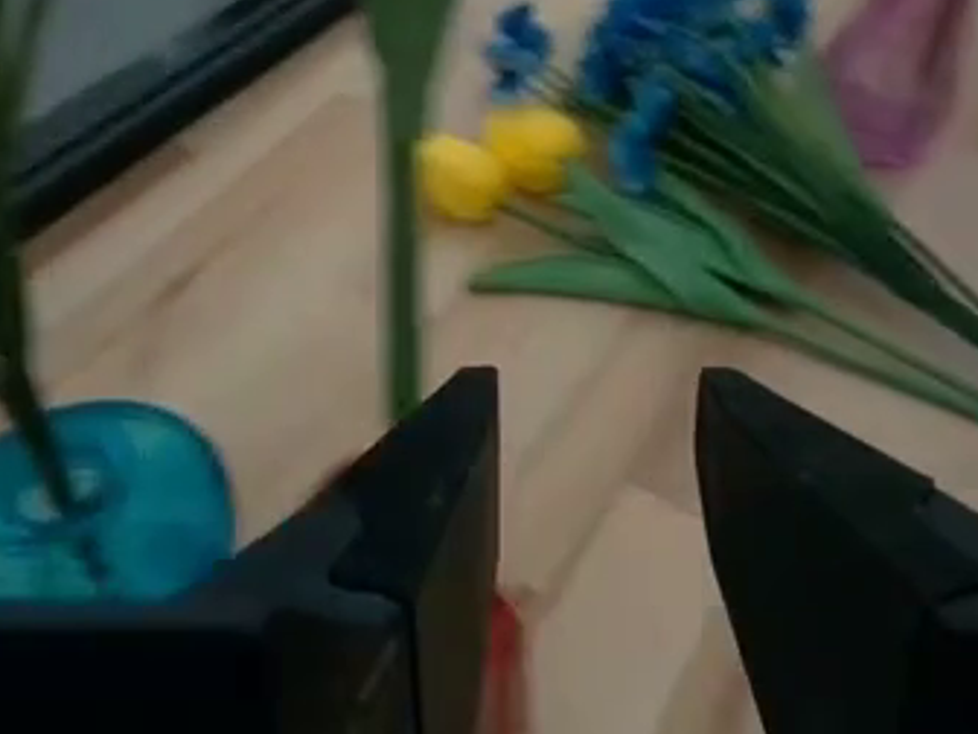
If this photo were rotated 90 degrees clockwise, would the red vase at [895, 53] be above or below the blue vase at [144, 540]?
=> below
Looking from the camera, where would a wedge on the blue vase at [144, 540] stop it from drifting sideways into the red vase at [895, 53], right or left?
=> right
